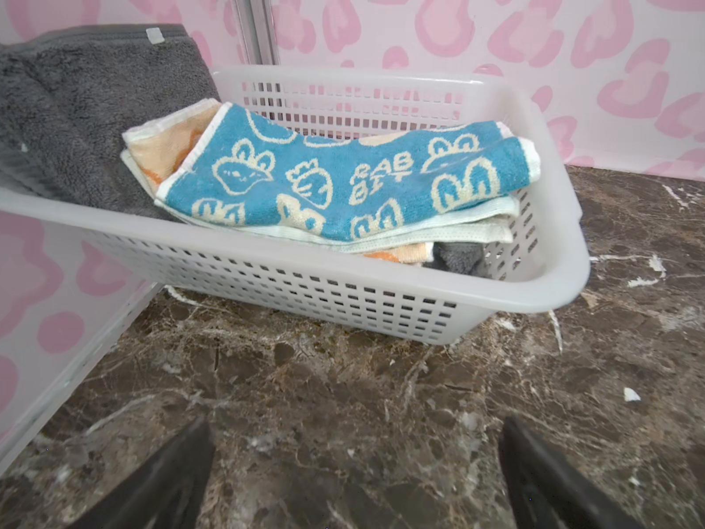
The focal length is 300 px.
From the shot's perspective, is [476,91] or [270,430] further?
[476,91]

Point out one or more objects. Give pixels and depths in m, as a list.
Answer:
- orange towel (160, 151): 0.213 m
- dark grey towel (69, 115): 0.192 m
- blue rabbit-print towel (343, 183): 0.253 m

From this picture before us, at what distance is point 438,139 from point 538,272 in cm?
14.6

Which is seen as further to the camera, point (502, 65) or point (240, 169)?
point (502, 65)

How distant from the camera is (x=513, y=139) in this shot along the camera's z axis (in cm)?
17.1

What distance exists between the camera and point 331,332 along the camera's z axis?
0.766ft

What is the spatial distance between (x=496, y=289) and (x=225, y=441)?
0.587ft

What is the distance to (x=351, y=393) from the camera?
0.665 feet

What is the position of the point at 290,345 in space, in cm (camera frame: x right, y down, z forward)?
(-4.8, 5.8, 22.8)

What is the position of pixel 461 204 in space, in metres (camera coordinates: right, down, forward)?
(0.067, -0.034, 0.181)

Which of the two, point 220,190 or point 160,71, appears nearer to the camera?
point 220,190

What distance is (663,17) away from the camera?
0.300 meters

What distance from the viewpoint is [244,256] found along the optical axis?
14.8 centimetres

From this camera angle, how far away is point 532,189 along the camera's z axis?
0.177 metres

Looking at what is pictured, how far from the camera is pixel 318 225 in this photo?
8.18 inches

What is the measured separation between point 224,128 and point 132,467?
23.9 centimetres

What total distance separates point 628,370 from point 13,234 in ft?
1.487

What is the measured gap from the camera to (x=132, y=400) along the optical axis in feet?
0.667
